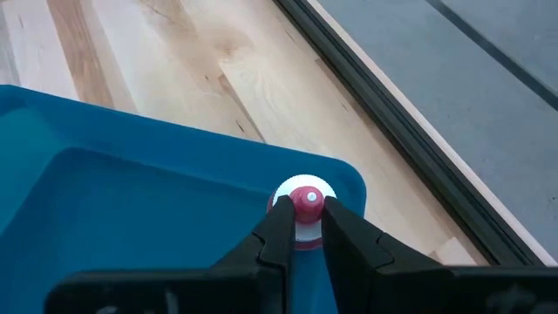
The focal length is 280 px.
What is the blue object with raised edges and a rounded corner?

A blue tray

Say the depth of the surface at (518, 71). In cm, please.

136.0

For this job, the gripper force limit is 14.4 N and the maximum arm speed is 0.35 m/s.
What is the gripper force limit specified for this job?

14.4 N

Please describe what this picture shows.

A black gripper is positioned at a small red and white round object in the corner of a blue tray, which rests on a light wooden surface beside a dark rail and a grey area.

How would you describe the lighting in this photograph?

The scene is brightly and fairly evenly lit.

